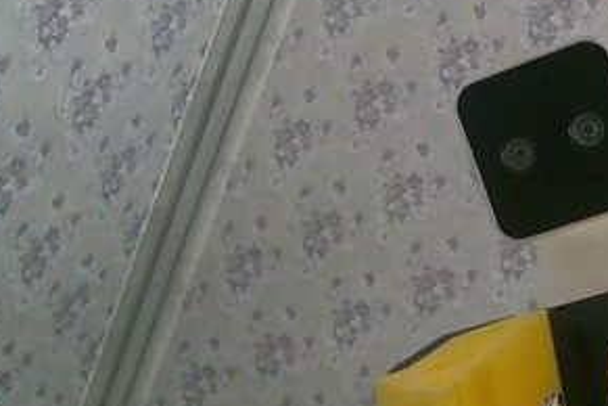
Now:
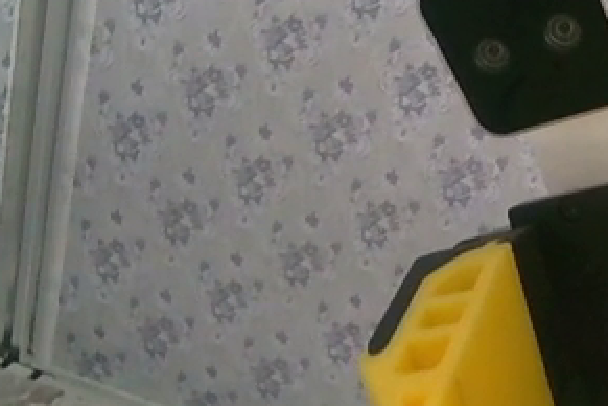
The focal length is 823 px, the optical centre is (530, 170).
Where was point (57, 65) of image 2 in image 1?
[196, 194]
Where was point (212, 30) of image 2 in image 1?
[339, 178]
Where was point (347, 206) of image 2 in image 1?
hidden
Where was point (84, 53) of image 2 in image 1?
[221, 186]
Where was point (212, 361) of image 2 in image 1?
out of view
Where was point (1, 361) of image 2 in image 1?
out of view
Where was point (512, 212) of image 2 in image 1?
moved
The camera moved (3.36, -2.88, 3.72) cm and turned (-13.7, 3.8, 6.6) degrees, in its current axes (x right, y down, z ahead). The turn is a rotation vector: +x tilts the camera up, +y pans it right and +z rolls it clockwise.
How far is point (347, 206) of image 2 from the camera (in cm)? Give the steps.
In image 1: hidden, so can't triangulate
Depth by eye ≈ 72.0 cm
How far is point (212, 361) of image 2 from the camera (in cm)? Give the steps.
In image 1: out of view, so can't triangulate
Depth by eye ≈ 79.4 cm
